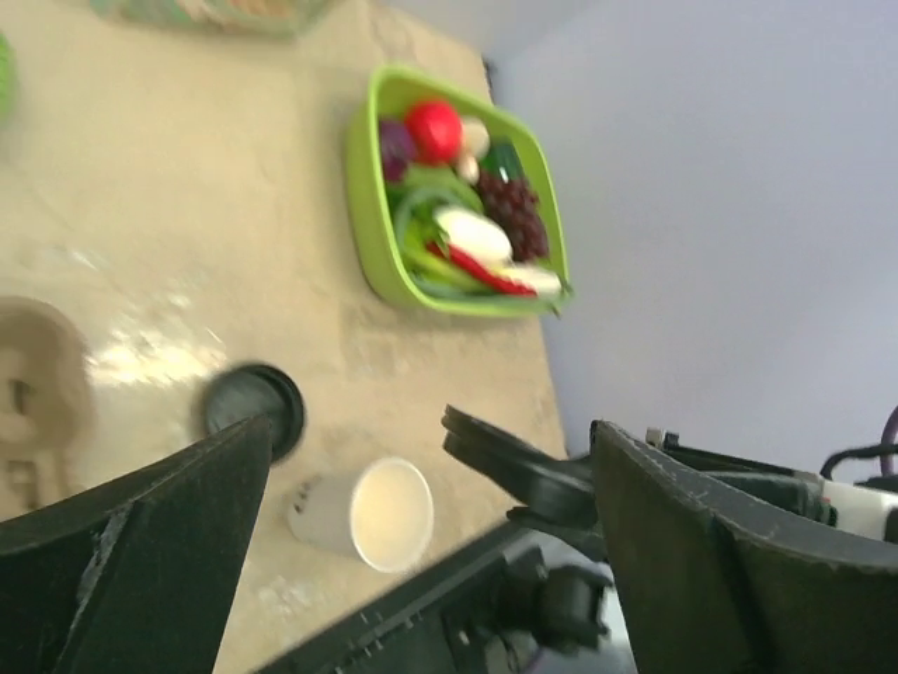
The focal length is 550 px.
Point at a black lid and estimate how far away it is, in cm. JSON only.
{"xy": [254, 389], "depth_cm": 48.4}
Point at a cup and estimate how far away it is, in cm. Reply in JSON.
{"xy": [369, 513], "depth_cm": 48.5}
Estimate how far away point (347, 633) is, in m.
0.514
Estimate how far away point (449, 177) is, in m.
0.685
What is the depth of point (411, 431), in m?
0.625
